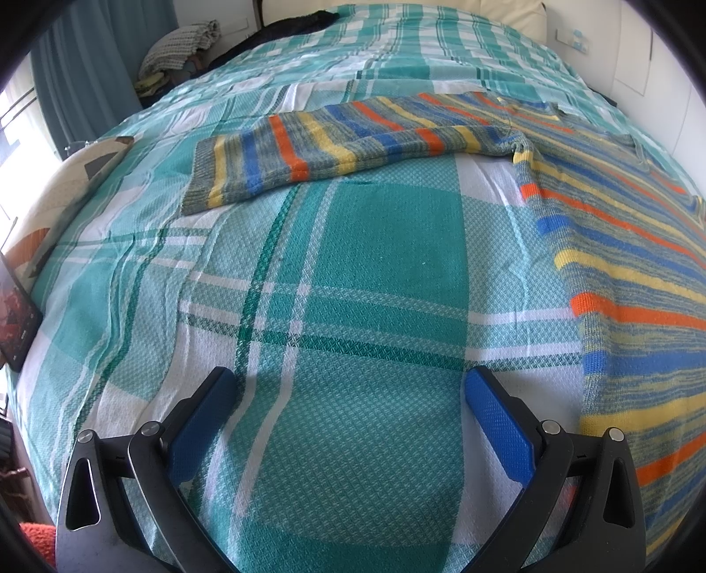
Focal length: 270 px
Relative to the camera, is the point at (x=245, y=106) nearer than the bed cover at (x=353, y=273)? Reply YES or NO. NO.
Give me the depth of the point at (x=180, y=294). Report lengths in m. It's about 0.113 m away.
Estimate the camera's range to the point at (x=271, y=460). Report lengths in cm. Somewhere near 7.7 cm.
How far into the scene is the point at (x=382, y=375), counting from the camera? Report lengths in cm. Roughly 9.3 cm.
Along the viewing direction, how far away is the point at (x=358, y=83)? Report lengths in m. It's 0.237 m away.
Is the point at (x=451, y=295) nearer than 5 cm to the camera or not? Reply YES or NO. NO.
